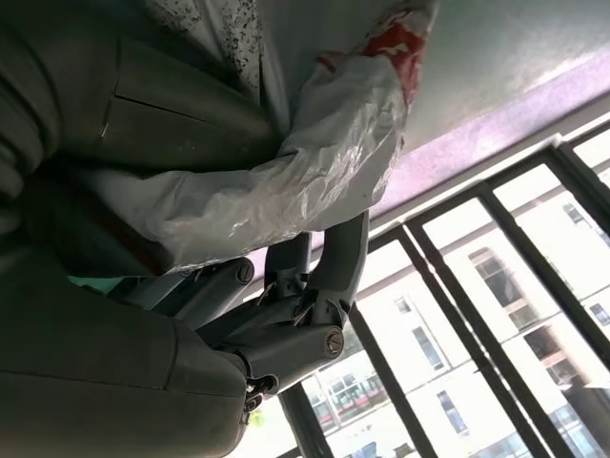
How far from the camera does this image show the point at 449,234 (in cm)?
309.9

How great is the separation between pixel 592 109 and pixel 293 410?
306.5 cm

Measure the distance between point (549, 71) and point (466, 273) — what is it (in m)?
2.471

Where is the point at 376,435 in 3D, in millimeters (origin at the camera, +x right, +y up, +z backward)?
(482, -1381, -2716)

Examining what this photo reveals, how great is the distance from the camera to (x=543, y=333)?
2.751 metres

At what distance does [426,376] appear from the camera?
2.782 meters

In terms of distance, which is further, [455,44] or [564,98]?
[564,98]

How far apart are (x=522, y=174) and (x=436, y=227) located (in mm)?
834

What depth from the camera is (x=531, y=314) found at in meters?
2.814

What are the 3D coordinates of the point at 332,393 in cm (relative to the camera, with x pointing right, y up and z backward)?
(19.1, -115.7, -286.7)

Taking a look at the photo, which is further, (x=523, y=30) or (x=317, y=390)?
(x=317, y=390)

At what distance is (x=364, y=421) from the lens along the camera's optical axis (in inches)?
108.74

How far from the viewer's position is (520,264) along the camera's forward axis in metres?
2.955

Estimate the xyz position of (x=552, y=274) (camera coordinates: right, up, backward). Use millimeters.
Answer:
(1734, -318, -2859)

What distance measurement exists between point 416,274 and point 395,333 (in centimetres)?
46.6

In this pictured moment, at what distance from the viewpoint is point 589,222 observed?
2.996 meters

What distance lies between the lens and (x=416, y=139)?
2.322 feet

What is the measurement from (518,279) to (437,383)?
0.940 meters

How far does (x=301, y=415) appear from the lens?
2.833 meters

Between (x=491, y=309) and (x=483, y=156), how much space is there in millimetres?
1099

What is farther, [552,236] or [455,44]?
[552,236]
